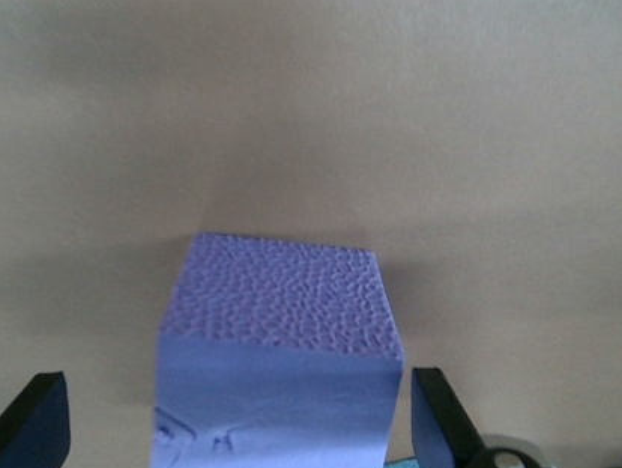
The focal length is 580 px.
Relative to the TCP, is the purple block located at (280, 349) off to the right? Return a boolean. True
